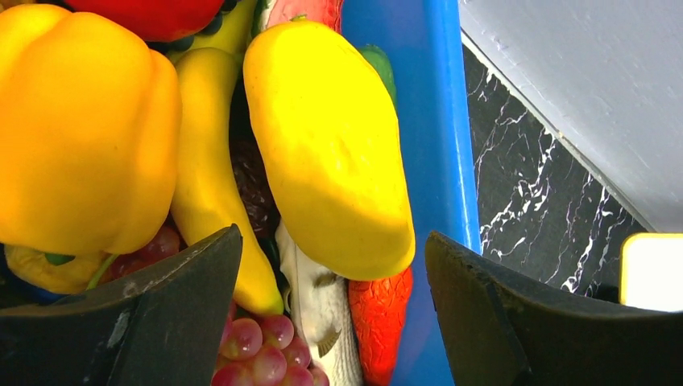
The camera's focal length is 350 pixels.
1. The spot at pixel (x=171, y=238) is how far from the camera? Reply in plain English.
16.8 centimetres from the camera.
2. which of the banana at (x=209, y=185) and the spot at pixel (x=327, y=326) does the camera see from farther away
Reply in plain English.
the spot at pixel (x=327, y=326)
3. How do the yellow pepper at (x=81, y=129) and the long yellow fruit at (x=330, y=145) compare, which is closer to the camera? Reply in plain English.
Going with the yellow pepper.
4. Give me the range from the camera to the white fish at (x=322, y=313). Reply in plain English.
It's 19.7 centimetres away.
5. What's the depth of the spot at pixel (x=104, y=45) in this frame? Reply in plain English.
I'd say 10.9 centimetres.
